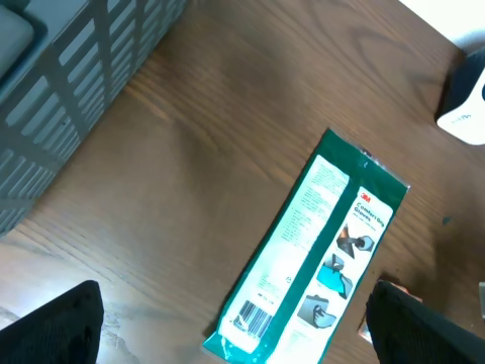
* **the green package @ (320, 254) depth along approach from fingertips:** 24.4 cm
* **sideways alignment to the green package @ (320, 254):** right: 10.1 cm
